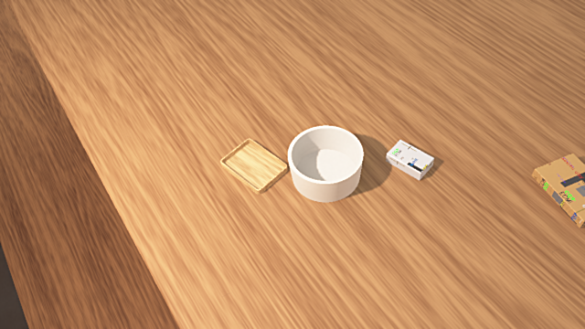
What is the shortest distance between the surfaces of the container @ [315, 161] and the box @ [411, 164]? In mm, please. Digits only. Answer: 38
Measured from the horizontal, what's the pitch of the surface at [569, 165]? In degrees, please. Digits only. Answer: 0
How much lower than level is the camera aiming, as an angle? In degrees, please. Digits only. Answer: 51
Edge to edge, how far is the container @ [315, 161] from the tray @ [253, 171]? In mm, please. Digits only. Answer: 7
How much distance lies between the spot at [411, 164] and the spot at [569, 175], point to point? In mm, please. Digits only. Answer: 199
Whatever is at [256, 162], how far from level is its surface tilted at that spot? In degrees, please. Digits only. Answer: 0
